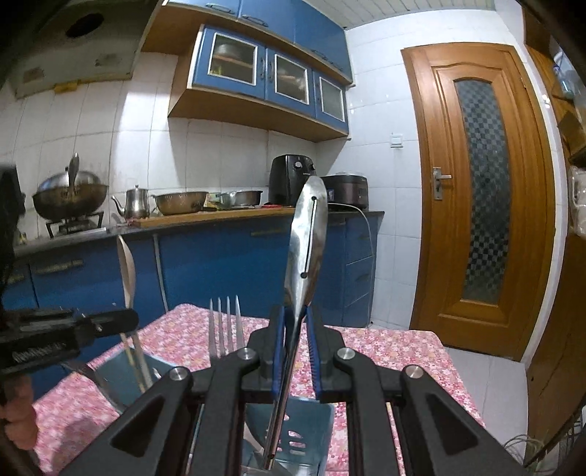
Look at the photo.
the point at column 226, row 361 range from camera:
73 mm
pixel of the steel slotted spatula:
column 310, row 234
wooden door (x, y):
column 480, row 205
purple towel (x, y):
Not in this picture
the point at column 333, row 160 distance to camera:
1502 mm
